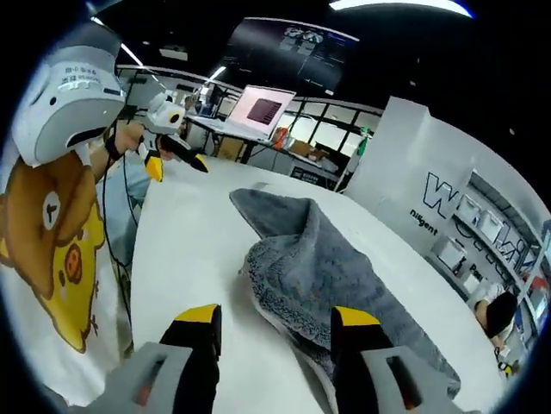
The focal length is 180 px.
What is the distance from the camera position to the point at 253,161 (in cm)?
201.0

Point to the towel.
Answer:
(327, 267)

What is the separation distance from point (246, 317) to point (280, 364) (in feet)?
0.203

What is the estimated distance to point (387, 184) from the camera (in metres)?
2.254

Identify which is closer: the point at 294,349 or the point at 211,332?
the point at 211,332

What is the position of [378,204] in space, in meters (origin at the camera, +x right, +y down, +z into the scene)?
(1.487, -0.247, 2.365)

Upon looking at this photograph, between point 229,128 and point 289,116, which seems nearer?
point 229,128

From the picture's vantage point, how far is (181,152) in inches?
14.27

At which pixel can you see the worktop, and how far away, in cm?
[189,250], 22.1 cm

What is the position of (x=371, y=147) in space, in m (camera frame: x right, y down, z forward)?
(1.498, -1.168, 2.432)

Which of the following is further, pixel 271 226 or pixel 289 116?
pixel 289 116

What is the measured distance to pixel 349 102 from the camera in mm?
3240

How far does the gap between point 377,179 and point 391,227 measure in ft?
2.414

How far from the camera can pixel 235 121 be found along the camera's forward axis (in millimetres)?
782

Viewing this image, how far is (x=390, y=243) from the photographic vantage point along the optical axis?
67.7 cm

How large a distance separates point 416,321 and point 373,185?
257.4 cm

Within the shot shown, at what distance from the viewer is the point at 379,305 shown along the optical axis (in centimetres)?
25.4

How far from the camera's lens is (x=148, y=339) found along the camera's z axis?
0.333 ft

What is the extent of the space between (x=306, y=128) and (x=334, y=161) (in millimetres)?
2043
